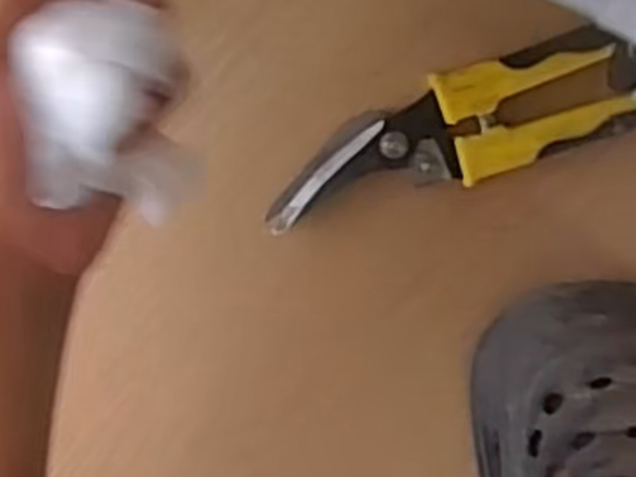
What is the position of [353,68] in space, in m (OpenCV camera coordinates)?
(0.016, -0.081, 0.475)

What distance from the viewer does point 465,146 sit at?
47.6 centimetres

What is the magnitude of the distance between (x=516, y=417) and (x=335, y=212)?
0.392ft

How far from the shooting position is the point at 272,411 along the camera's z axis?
511 millimetres

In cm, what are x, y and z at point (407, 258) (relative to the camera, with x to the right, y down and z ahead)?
(4.0, 0.8, 49.8)

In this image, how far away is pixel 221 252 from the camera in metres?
0.480

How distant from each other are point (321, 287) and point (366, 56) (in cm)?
11.4

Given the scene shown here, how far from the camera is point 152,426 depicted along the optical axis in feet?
1.637

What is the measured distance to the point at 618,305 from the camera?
1.537ft

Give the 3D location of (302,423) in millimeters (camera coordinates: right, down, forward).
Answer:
(-11, 91, 515)

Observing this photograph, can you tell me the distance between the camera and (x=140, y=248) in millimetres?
469

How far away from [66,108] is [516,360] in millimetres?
265

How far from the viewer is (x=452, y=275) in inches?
19.79

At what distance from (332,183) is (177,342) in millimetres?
109

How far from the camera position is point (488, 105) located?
0.470m

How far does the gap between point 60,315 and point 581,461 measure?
0.790ft

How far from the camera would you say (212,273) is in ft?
1.584

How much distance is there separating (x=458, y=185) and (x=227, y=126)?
0.111 meters
